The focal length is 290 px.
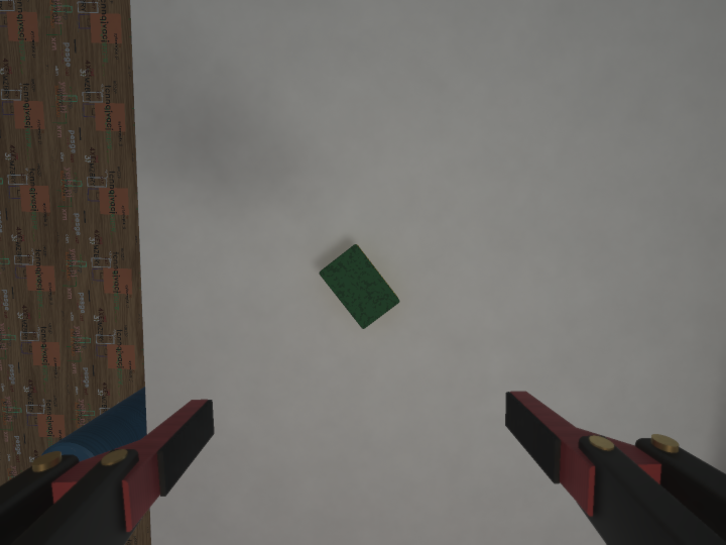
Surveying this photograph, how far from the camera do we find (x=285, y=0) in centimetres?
35.3

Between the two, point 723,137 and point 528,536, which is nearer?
point 723,137

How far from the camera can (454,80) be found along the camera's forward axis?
358mm

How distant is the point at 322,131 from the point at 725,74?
0.491 m

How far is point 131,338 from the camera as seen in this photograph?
4.376 ft

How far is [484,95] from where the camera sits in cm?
35.9

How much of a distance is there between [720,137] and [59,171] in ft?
6.544

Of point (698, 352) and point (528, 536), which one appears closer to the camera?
point (698, 352)

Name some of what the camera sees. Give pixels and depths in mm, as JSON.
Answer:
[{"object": "sponge", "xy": [359, 286], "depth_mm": 354}]

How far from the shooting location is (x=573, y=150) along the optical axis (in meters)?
0.363

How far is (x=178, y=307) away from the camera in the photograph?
0.391 m

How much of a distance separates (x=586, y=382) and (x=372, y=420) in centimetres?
29.1

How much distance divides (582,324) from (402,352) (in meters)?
0.238

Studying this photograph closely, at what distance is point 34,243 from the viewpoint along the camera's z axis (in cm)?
130.1

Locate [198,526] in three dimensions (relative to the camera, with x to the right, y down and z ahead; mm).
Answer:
(-238, 365, 421)

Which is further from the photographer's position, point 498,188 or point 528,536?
point 528,536

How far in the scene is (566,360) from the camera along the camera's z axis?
388 mm

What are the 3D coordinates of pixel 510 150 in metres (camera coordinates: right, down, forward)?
(0.184, -0.152, 0.364)
